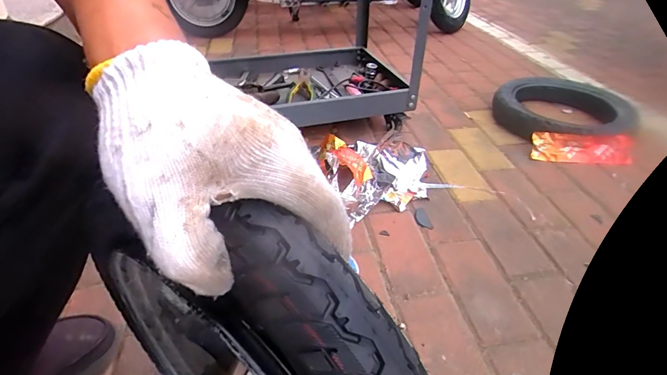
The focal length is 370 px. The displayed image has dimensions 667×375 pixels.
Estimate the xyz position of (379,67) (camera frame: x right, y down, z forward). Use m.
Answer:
(0.133, -0.345, 1.068)

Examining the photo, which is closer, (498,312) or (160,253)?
(160,253)

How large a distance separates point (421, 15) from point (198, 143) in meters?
2.144

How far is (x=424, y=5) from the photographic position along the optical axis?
2.051 metres

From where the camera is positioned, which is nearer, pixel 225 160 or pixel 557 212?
pixel 225 160

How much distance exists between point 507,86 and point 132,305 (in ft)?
3.594

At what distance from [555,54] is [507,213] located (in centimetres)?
132.8

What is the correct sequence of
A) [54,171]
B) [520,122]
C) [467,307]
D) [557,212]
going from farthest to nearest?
[520,122] → [557,212] → [467,307] → [54,171]

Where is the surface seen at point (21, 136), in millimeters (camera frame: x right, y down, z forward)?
(-196, -32, 233)

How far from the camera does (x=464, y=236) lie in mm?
699

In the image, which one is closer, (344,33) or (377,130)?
(377,130)

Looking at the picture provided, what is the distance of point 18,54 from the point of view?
244 mm

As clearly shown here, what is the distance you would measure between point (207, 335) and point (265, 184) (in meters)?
0.160

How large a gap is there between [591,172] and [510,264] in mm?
414

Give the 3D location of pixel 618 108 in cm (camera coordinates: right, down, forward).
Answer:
(85.8, -23.8, 111.6)

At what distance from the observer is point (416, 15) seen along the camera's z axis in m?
2.036

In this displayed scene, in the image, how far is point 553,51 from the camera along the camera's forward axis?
1708 millimetres

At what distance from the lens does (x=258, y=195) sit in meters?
0.177

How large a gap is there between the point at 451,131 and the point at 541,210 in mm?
347

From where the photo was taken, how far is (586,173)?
0.877m

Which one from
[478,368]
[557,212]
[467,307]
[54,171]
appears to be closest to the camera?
[54,171]

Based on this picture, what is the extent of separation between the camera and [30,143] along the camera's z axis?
23.6cm

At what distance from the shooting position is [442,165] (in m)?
0.879
